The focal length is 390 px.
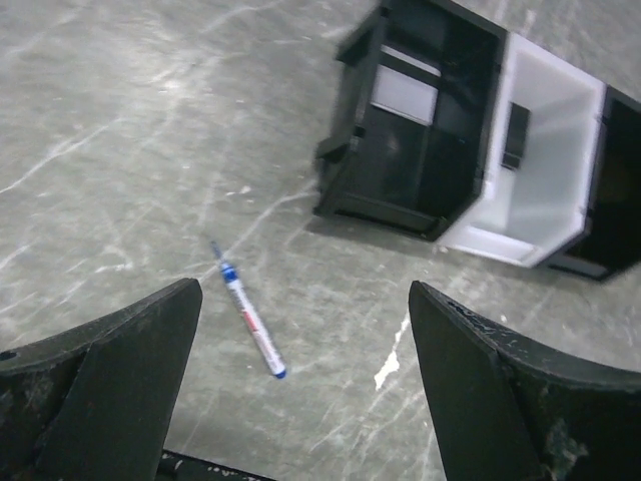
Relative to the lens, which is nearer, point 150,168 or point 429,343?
point 429,343

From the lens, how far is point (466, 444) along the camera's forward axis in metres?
0.098

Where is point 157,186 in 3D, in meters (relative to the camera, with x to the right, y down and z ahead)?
(-0.123, -0.043, 0.298)

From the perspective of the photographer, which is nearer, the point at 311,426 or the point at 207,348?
the point at 207,348

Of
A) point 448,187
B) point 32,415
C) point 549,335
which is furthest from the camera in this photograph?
point 549,335

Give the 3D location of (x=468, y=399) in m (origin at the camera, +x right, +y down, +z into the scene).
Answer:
(0.037, 0.038, 0.096)

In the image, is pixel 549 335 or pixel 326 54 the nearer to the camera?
pixel 326 54

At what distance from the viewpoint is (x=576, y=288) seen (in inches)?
18.40

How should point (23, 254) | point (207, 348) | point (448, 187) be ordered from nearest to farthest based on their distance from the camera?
point (23, 254) → point (207, 348) → point (448, 187)

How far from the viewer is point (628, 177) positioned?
0.421m

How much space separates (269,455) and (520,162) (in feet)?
1.264

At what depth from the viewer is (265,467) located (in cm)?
33.3

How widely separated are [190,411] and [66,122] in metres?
0.235

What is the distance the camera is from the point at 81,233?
0.918 ft

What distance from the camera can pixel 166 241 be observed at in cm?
30.1

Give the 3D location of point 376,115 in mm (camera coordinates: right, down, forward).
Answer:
(52, -117, 361)

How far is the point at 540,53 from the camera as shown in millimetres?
334

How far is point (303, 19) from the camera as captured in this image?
13.24 inches

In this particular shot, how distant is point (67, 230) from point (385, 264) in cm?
26.0

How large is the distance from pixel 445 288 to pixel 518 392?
336 millimetres

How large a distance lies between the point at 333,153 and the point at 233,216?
0.310 feet

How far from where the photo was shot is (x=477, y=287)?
1.351 ft

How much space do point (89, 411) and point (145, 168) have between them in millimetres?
247
